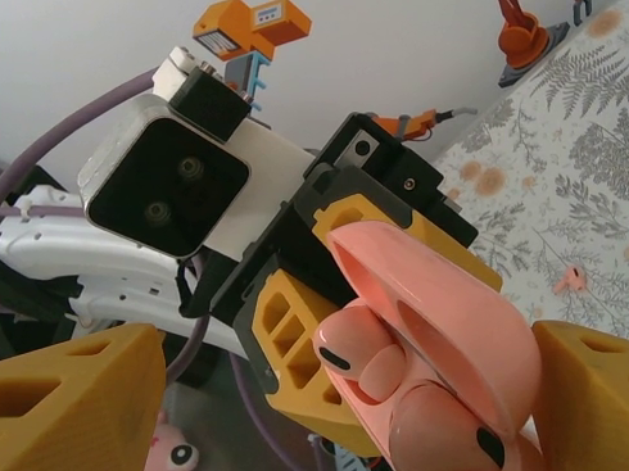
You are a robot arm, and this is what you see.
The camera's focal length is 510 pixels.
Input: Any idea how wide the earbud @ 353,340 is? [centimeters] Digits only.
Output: 1.4
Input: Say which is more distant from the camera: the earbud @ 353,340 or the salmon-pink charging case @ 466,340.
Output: earbud
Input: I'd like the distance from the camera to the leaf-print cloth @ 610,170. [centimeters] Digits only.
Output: 49.8
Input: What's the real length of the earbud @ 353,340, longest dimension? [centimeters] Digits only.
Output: 2.1
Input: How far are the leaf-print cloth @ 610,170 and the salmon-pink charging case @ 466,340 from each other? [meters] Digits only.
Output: 0.488
